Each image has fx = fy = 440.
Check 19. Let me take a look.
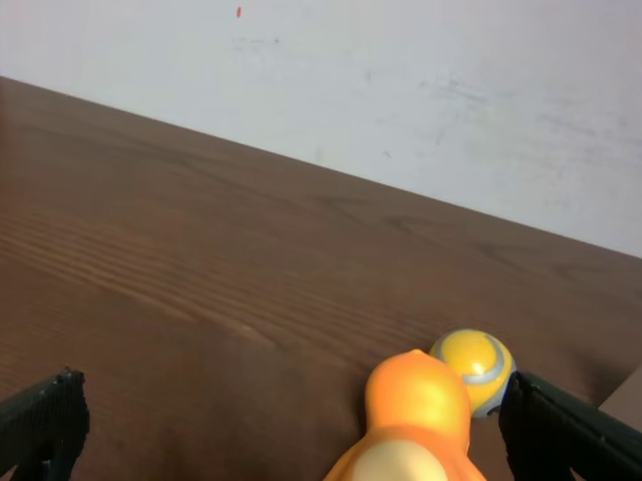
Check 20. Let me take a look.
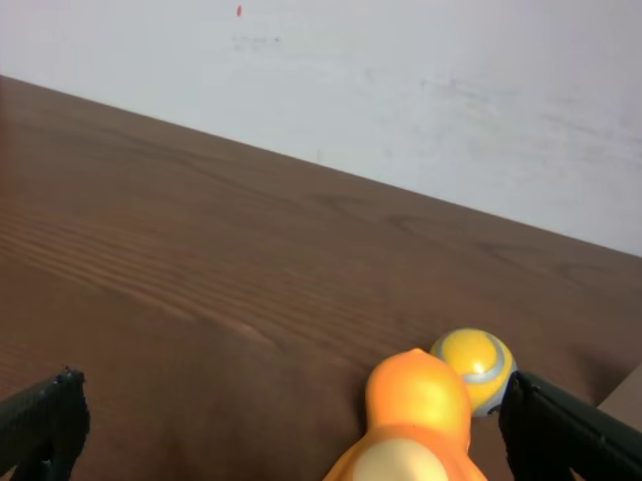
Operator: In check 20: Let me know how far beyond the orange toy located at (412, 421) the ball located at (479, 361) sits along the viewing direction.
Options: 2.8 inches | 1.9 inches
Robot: 1.9 inches
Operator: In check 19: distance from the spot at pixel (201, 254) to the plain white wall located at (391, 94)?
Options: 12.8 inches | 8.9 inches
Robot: 12.8 inches
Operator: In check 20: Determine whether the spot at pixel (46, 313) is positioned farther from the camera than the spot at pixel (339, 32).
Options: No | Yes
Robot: No
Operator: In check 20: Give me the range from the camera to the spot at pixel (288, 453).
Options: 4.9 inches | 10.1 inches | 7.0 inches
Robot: 10.1 inches
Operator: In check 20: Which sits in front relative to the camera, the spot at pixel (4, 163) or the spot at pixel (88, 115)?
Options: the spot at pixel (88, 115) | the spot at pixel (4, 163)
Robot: the spot at pixel (4, 163)
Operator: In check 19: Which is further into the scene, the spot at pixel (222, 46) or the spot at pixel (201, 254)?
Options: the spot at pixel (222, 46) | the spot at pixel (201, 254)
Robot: the spot at pixel (222, 46)
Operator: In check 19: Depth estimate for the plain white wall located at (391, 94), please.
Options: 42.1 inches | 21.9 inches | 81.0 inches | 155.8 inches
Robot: 21.9 inches
